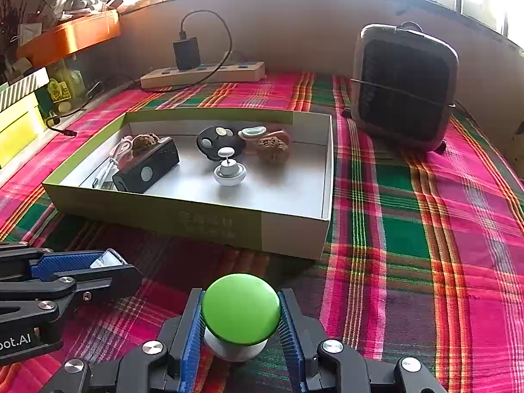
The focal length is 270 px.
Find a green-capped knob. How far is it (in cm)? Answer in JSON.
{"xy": [241, 307], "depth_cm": 10.7}
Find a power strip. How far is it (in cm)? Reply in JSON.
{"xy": [249, 71], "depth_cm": 42.2}
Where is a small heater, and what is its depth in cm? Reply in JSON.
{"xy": [404, 70], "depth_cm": 19.2}
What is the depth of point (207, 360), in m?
0.126
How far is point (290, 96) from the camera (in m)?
0.369
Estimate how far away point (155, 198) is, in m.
0.161
